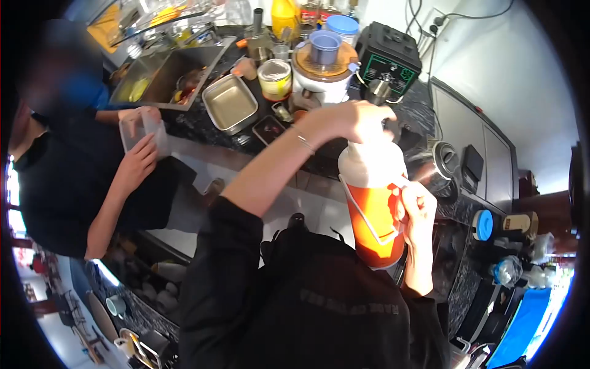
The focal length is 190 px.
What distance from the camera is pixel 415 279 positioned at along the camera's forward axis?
0.276 meters

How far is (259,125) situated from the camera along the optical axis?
0.567 metres

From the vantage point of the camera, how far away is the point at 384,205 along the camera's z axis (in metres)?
0.313

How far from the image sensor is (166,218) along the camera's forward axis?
1.932 feet

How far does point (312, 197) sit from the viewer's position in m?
1.408

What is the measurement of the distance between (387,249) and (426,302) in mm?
164

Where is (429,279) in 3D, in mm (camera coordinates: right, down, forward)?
(261, 178, 269)

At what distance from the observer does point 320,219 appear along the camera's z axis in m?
1.406

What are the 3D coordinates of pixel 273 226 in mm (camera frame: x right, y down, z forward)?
(-167, 278, 1352)

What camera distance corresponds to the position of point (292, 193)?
143.7cm

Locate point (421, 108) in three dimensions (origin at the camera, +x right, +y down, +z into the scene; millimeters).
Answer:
(519, -333, 598)

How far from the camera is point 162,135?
0.475 meters

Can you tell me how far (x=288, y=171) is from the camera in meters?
0.241
